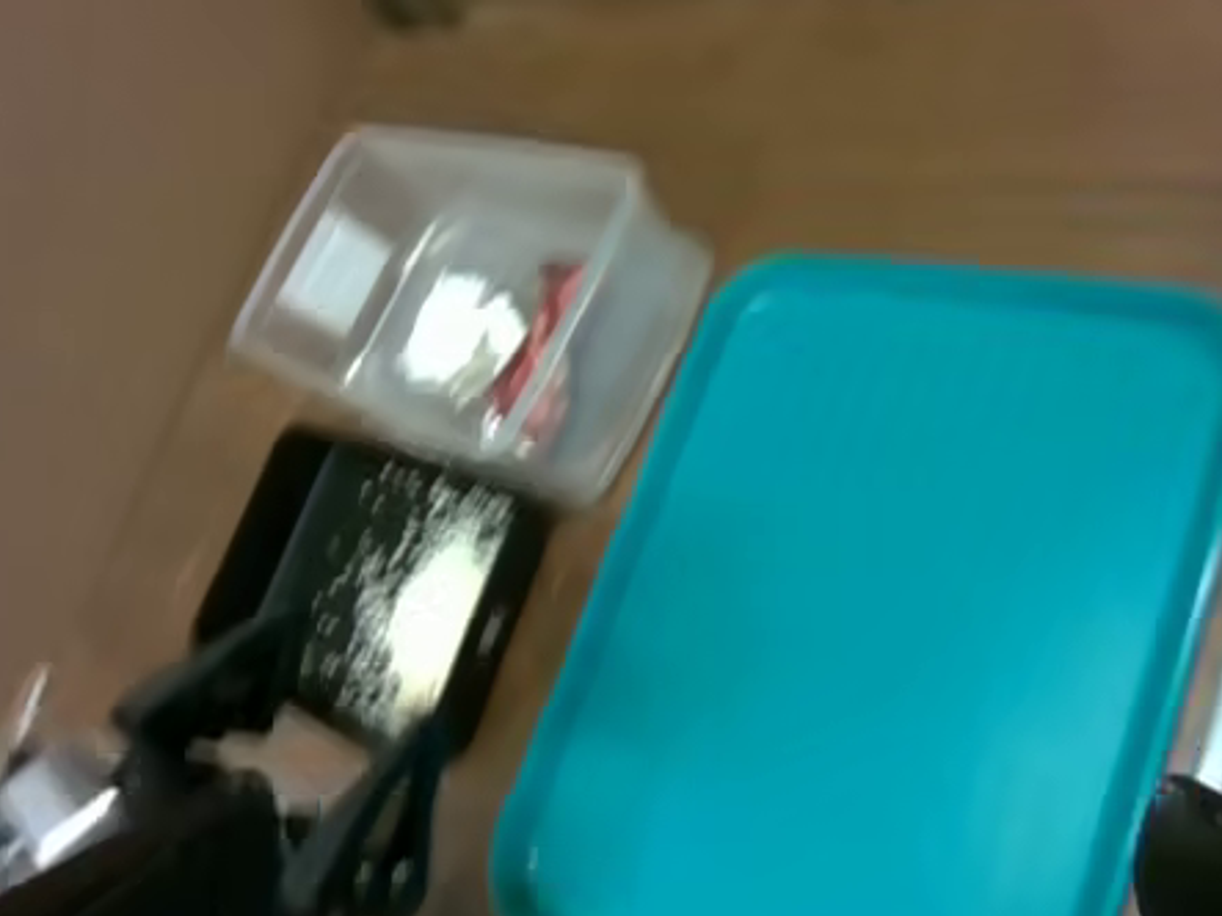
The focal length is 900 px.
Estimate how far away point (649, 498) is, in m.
0.536
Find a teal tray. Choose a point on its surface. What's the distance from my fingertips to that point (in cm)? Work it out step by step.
Where the fingertips would meet: pixel (705, 821), depth ~ 9.5 cm
Teal tray: pixel (906, 578), depth ~ 44.7 cm
Ahead = object depth - fingertip depth = 44.7 - 9.5 = 35.2 cm
Right of the fingertips ~ 9.9 cm
Down from the fingertips ~ 0.8 cm
Straight-line distance = sqrt(ahead**2 + right**2 + down**2) = sqrt(35.2**2 + 9.9**2 + 0.8**2) = 36.6 cm
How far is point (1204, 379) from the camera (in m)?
0.408
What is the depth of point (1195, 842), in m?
0.084
